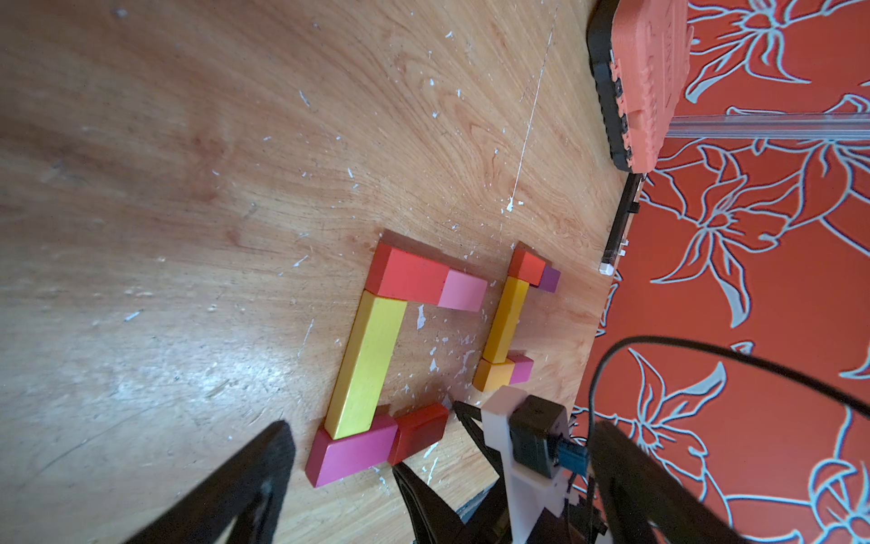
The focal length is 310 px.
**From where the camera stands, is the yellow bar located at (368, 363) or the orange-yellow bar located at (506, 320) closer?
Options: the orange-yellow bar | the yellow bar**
the yellow bar

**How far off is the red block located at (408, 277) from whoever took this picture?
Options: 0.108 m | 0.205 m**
0.205 m

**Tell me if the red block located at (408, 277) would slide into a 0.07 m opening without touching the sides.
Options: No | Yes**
Yes

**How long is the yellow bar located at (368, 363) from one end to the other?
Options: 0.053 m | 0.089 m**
0.089 m

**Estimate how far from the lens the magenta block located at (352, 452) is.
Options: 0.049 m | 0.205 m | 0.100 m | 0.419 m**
0.205 m

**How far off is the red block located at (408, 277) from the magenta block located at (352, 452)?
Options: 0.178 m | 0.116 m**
0.116 m

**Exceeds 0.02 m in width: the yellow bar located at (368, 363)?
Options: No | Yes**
Yes

